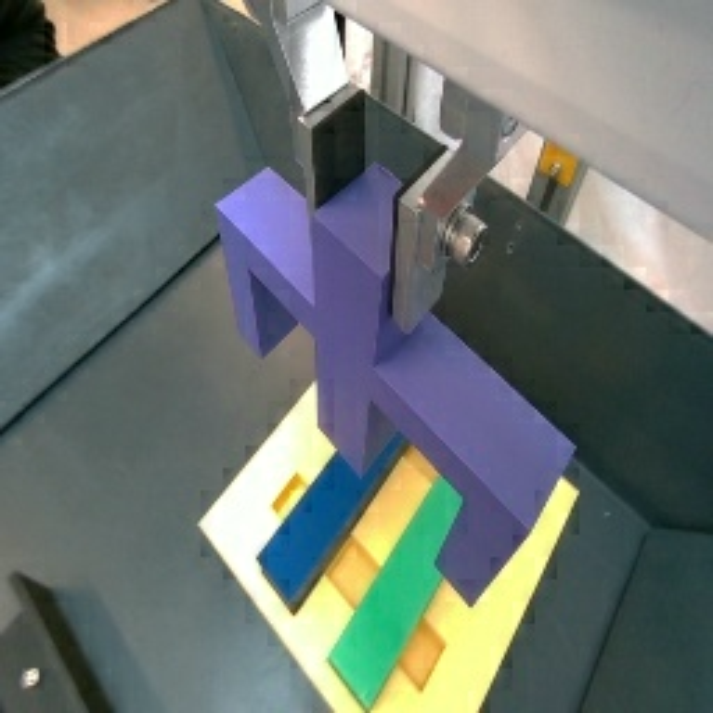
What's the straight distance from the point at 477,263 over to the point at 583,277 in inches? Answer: It's about 4.0 in.
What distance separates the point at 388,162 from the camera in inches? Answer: It's 18.1 in away.
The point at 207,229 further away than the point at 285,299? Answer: yep
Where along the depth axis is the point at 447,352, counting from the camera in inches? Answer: Approximately 6.4 in.
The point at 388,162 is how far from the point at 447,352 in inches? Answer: About 13.2 in apart.
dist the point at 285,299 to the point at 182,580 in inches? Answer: 11.6 in
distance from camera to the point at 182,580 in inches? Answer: About 15.5 in.
